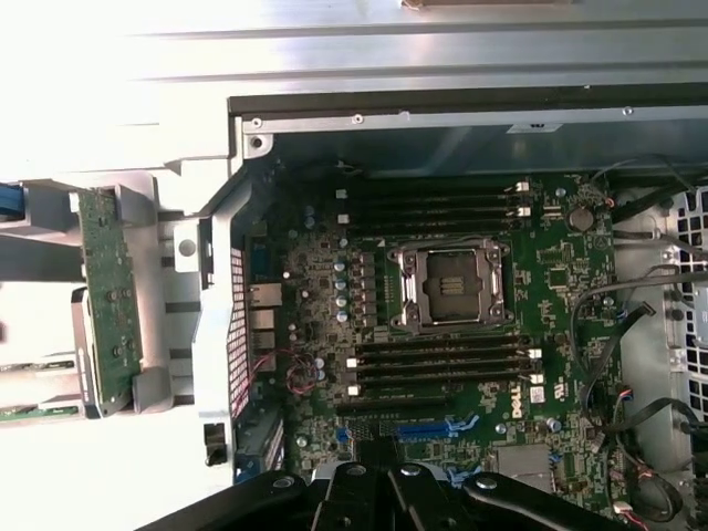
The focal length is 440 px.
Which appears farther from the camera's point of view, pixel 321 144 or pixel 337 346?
pixel 337 346

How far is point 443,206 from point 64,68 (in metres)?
0.35

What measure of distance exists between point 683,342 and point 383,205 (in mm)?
287

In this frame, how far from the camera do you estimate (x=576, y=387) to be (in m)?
0.36

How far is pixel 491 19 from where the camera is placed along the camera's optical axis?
1.291ft

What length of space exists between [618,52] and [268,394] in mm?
434

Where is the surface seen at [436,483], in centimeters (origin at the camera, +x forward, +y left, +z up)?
(9.9, -1.9, -4.9)

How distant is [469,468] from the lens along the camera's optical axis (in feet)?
1.18

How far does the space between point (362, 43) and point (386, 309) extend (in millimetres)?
238

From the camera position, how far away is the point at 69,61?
1.254 ft

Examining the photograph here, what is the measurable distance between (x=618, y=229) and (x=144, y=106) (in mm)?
435

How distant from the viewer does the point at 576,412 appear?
36.3cm

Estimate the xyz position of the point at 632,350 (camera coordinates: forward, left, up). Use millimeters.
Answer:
(378, -245, -70)

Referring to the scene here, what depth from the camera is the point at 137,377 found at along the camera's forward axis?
333mm

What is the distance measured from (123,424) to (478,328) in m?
0.31

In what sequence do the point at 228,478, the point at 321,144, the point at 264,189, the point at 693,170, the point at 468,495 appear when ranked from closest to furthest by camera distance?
the point at 468,495, the point at 228,478, the point at 321,144, the point at 264,189, the point at 693,170

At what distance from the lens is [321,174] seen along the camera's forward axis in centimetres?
33.4

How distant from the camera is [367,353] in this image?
0.36m

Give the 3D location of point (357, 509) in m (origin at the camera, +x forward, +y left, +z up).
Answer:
(0.087, -0.001, -0.048)

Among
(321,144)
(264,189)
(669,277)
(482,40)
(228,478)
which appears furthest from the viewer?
(482,40)

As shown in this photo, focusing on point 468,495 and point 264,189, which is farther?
point 264,189

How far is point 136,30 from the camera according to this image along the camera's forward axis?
1.262ft

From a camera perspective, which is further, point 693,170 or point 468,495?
point 693,170
